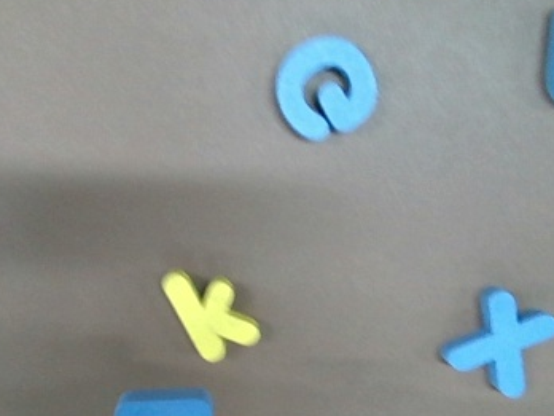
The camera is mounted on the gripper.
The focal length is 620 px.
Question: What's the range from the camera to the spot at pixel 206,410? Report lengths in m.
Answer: 0.144 m

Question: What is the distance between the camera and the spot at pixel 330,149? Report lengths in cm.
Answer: 21.1 cm

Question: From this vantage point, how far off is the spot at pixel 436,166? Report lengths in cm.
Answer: 21.4 cm

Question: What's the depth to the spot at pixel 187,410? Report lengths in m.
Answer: 0.142 m

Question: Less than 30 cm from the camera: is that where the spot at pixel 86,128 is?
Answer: yes

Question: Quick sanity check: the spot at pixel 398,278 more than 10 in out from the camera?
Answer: no

